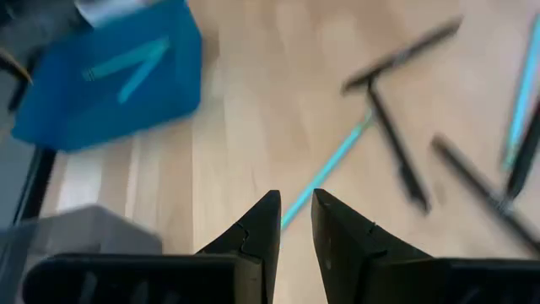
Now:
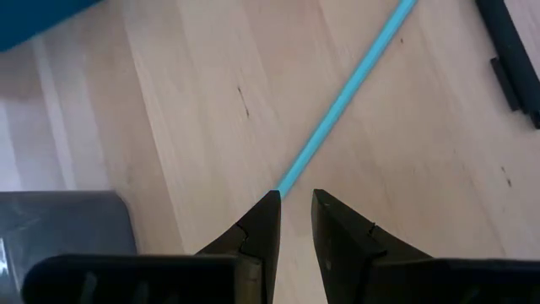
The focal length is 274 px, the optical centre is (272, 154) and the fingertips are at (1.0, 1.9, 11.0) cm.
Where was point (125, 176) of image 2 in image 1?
[166, 225]
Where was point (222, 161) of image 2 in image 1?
[233, 218]
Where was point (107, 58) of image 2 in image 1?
[177, 151]
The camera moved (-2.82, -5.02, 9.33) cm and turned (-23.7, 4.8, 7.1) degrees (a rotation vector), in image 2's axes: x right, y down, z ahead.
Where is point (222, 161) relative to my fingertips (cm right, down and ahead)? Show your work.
In image 1: (233, 218)
Lens distortion: small
Corrected for the turn = (233, 218) rotated by (23.7, -4.8, -7.1) degrees = (211, 109)
Parallax in y = 109 - 161 = -52 px
Pixels from centre = 109 - 154 = -45 px
Depth = (focal length * move down - pixels from centre * move ahead) / parallax = (274 * (-5.02) - (-45) * 9.33) / (-52) = (-1375.48 - (-419.85)) / (-52) = -955.63 / (-52) = 18.4 cm
Right of the camera = (x - centre x) * depth / focal length = (222 - 272) * 18.4 / 274 = -3.4 cm
Down from the camera = (y - centre y) * depth / focal length = (161 - 154) * 18.4 / 274 = 0.5 cm
From the fingertips = (right, down, depth) - fingertips = (-3.4, 0.5, 18.4) - (1.0, 1.9, 11.0) = (-4.4, -1.4, 7.4) cm
If I closed now, would that point be between the fingertips? no
